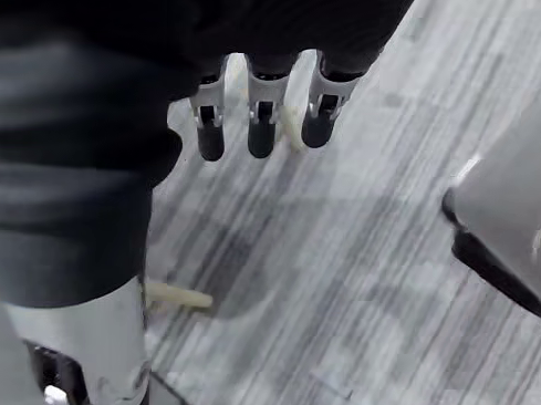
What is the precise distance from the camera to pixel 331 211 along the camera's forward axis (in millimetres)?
613

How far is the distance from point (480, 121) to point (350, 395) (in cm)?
48.8

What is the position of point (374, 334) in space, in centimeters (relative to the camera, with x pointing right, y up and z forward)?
(16.1, -20.8, 53.4)

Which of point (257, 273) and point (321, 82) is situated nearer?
point (321, 82)

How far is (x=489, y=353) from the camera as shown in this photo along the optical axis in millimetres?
497

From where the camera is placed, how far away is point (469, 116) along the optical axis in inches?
23.96

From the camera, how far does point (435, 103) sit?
629 millimetres

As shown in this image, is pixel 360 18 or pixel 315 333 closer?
pixel 360 18

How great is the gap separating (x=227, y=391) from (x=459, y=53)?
71.5 centimetres

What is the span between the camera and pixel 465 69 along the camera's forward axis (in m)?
0.636

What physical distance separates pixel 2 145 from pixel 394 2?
72mm

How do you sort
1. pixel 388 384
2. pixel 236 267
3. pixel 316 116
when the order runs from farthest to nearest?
pixel 236 267 > pixel 388 384 > pixel 316 116

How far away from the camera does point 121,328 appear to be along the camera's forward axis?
60 mm

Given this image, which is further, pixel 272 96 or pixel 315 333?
pixel 315 333

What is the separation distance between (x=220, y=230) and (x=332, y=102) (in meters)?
0.539

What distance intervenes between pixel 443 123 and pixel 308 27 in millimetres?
624

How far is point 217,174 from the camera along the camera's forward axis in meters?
0.694

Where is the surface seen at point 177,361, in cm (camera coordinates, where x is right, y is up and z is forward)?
(-17.3, -29.7, 59.1)

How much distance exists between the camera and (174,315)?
62.1cm

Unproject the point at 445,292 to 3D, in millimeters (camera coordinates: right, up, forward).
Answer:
(262, -138, 534)

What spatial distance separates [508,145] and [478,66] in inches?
19.84

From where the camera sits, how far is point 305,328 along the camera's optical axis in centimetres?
55.9

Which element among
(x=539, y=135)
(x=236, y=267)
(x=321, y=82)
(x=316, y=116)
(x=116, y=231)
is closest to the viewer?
(x=116, y=231)
